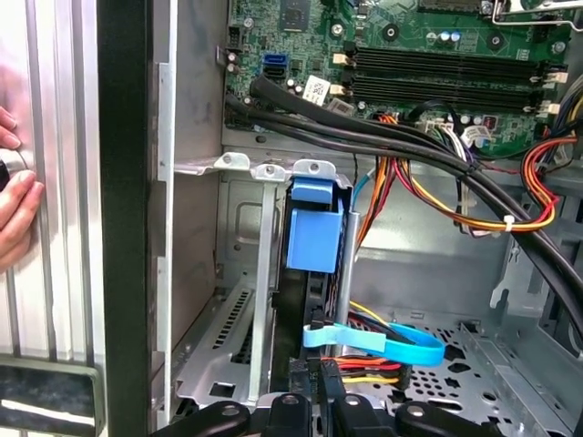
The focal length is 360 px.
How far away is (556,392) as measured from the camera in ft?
0.76

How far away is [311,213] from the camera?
152 mm

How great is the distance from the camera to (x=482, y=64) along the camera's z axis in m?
0.26

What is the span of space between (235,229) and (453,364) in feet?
0.66

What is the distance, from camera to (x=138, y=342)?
0.15 m

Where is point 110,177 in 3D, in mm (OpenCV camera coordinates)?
(-70, -17, 138)

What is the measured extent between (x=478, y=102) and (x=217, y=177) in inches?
8.23

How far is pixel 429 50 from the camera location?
0.26 m

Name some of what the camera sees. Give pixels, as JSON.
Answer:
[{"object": "grey metal drive cage", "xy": [256, 272]}, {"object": "light blue flat data cable", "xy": [383, 340]}]

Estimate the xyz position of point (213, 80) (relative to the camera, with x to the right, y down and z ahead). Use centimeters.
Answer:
(-5.6, -10.2, 25.8)

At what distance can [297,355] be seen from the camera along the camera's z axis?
0.17 meters

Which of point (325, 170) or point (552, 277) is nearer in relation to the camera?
point (325, 170)

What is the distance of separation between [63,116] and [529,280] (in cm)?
39.6

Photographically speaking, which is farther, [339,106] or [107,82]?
[339,106]

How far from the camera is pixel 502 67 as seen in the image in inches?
10.06

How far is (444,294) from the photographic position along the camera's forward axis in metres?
0.32

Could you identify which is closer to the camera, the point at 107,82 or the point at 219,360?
the point at 107,82

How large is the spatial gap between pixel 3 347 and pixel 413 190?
1.407 ft
